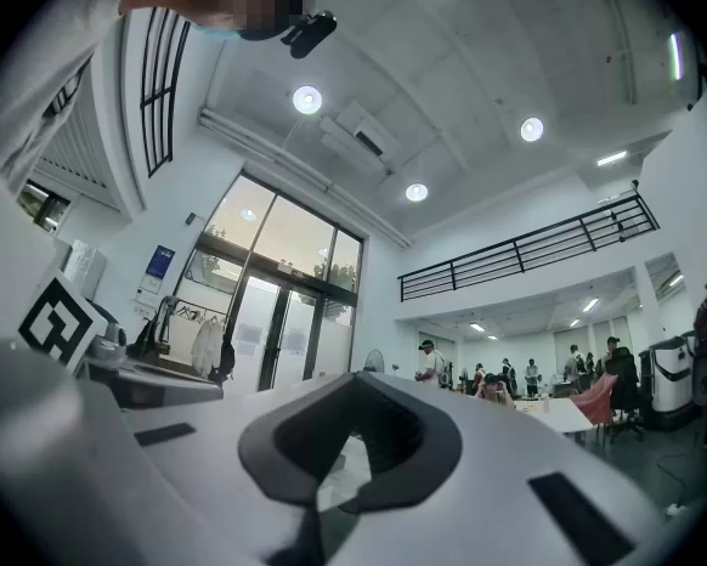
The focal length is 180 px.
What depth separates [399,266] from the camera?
218.99 inches

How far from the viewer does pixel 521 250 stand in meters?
2.923

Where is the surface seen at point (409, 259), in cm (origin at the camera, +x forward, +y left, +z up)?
(540.5, -171.2, 71.7)

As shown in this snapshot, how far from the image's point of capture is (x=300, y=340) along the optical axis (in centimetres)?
335.7

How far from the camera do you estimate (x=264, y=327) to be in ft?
9.824

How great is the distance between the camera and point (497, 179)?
342.4 cm

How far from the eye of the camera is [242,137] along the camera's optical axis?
2.841 metres

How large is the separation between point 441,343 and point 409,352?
82.19 inches

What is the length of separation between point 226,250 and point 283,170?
88.02 inches

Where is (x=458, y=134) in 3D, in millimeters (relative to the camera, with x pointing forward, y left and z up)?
(3294, -2496, 3550)

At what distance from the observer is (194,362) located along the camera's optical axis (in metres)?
2.020

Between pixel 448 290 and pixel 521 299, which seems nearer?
pixel 521 299

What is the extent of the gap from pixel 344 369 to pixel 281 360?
1.455 m

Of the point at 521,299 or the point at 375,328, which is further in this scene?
the point at 375,328

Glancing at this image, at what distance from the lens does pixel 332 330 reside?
389.1 centimetres

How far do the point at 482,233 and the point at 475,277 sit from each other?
109.8 cm

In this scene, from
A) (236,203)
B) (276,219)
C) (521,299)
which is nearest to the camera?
(521,299)

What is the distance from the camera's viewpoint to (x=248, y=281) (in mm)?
2997

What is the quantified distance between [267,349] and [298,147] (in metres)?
4.618

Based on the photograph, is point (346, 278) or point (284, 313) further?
point (346, 278)

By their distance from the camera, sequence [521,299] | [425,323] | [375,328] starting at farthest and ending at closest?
[425,323] > [375,328] > [521,299]

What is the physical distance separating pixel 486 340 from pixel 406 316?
3785mm

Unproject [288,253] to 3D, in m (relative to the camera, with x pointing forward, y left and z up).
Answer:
(3.657, 1.342, 0.613)
